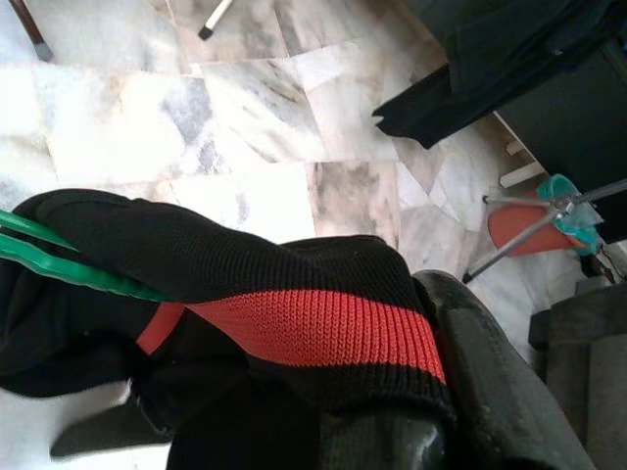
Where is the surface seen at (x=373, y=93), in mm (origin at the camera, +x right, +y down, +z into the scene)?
(193, -453, 1315)

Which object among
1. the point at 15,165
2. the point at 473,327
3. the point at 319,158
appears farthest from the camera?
the point at 319,158

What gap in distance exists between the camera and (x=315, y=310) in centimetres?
6.0

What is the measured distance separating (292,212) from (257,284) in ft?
3.107

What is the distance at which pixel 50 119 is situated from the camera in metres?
0.730

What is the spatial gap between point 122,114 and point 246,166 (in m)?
0.283

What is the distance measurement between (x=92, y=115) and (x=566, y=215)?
133.6cm

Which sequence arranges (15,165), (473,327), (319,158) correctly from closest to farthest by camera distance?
(473,327), (15,165), (319,158)

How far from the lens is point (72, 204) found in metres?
0.108

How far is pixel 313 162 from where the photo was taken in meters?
1.085

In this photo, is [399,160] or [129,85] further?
[399,160]

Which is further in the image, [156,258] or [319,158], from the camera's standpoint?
[319,158]

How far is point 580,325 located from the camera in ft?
3.592

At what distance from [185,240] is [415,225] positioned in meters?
1.286

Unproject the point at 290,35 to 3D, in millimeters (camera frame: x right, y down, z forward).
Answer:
(-71, -556, 1132)

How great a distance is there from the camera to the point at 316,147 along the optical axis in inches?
43.57

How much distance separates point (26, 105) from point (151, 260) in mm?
831

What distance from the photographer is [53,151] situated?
2.369 ft

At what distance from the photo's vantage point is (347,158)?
117.5 centimetres

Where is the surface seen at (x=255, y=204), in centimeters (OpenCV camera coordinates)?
(-14.3, -6.3, 94.8)

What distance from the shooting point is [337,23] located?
1.275 m

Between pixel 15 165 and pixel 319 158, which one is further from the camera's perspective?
pixel 319 158
